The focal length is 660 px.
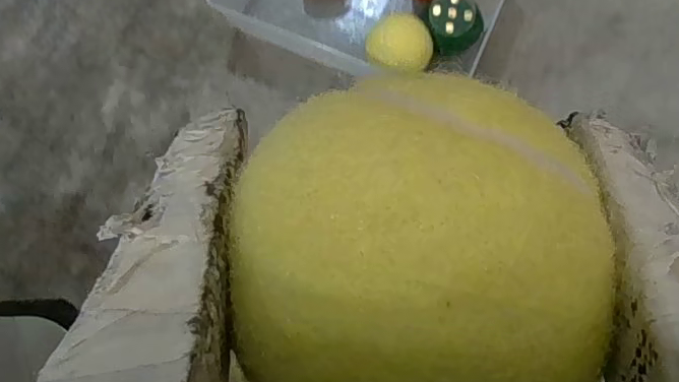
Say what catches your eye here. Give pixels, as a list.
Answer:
- held tennis ball (421, 275)

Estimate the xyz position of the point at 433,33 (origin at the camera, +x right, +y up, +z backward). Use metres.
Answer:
(0.089, 0.151, -0.618)

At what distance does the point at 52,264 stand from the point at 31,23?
265 millimetres

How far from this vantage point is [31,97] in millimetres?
695

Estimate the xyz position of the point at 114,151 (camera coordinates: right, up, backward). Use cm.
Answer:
(-23.4, 4.1, -67.8)

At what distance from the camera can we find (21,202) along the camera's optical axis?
0.678m

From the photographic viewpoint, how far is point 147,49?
0.692 m

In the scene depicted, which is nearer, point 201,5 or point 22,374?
point 22,374

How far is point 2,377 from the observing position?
1.317 feet

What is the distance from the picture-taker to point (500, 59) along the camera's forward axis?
0.659m

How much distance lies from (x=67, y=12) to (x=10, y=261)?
10.70 inches

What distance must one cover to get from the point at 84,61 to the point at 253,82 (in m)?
0.186

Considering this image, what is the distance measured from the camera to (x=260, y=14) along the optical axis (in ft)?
2.258

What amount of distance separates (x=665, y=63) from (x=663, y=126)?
0.216ft

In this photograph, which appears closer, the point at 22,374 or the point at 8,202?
the point at 22,374

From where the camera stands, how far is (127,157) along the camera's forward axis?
2.216ft

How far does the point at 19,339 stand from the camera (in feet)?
1.324
